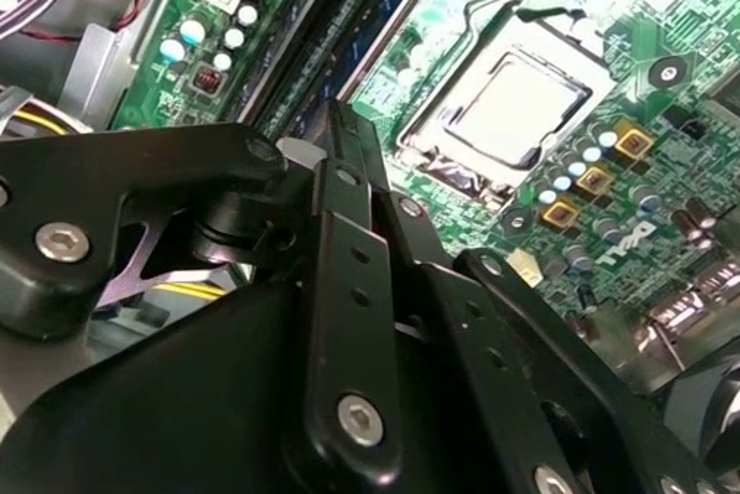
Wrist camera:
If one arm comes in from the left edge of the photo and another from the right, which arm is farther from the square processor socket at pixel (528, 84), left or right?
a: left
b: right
a: left

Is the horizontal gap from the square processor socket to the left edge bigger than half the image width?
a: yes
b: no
a: yes

